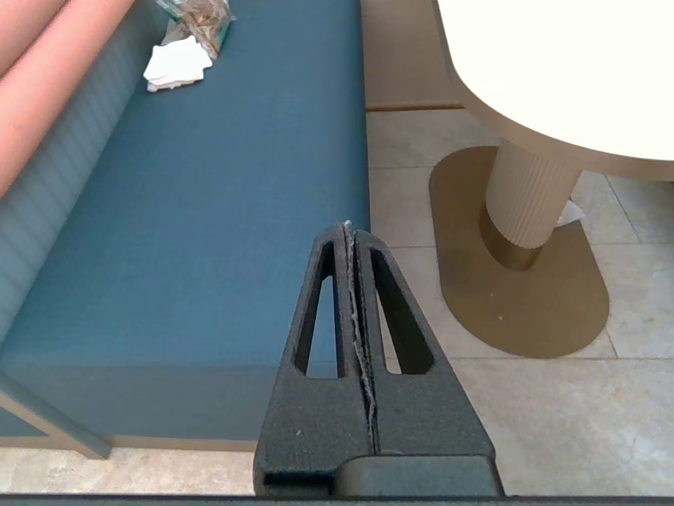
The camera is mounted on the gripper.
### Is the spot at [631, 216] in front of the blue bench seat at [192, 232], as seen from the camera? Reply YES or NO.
NO

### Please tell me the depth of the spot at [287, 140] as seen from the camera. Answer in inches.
31.2 in

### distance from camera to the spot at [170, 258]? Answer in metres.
0.637 m

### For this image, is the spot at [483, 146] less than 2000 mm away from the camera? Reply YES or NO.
YES

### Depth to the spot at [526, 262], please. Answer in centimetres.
112.2 cm

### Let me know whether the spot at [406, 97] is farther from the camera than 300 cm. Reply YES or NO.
NO

